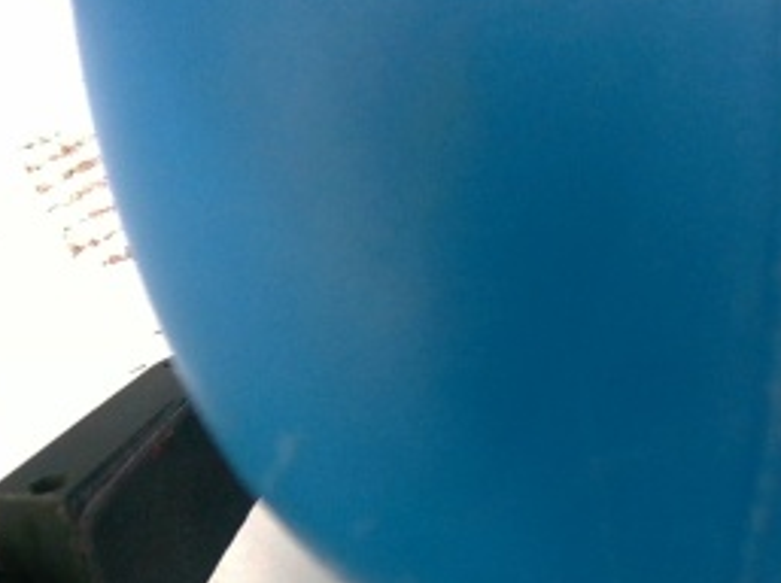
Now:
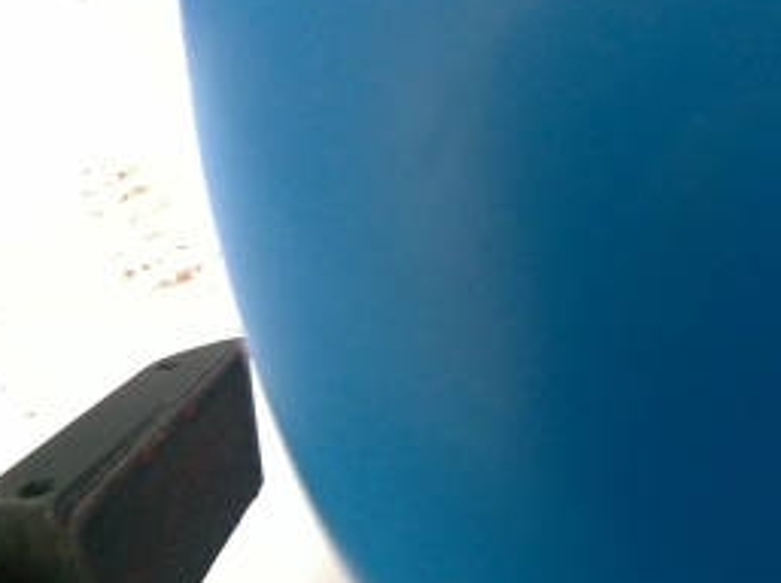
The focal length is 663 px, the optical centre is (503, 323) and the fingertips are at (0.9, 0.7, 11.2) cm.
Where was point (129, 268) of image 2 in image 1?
[77, 244]
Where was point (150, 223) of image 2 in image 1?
[97, 197]
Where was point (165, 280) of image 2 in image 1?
[115, 256]
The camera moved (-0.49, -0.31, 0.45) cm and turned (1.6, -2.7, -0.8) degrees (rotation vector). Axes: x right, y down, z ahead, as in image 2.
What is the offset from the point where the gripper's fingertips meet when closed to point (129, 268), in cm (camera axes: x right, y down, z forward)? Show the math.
Same point in image 1: (77, 244)
Lens distortion: small
Without the rotation = (77, 244) rotated by (-1.6, 2.7, 0.8) degrees = (122, 259)
Shift in y = 259 − 268 = -9 px, too small to triangulate
Estimated depth ≈ 21.4 cm
Right of the camera = (x − centre x) × depth / focal length = (129 − 503) × 21.4 / 663 = -12.1 cm
Down from the camera = (y − centre y) × depth / focal length = (268 − 323) × 21.4 / 663 = -1.8 cm
Offset = (right, down, depth) − fingertips = (-12.1, -1.8, 21.4) − (0.9, 0.7, 11.2) = (-13.0, -2.5, 10.2) cm
Between the fingers? no
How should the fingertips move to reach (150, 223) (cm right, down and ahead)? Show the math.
Same point in image 1: (97, 197)
Lens distortion: small
Without the rotation = (97, 197) rotated by (-1.6, 2.7, 0.8) degrees = (142, 214)
Shift in y = 214 − 223 = -9 px, too small to triangulate
Estimated depth ≈ 22.4 cm
Right of the camera = (x − centre x) × depth / focal length = (150 − 503) × 22.4 / 663 = -11.9 cm
Down from the camera = (y − centre y) × depth / focal length = (223 − 323) × 22.4 / 663 = -3.4 cm
Offset = (right, down, depth) − fingertips = (-11.9, -3.4, 22.4) − (0.9, 0.7, 11.2) = (-12.8, -4.1, 11.2) cm
Between the fingers? no
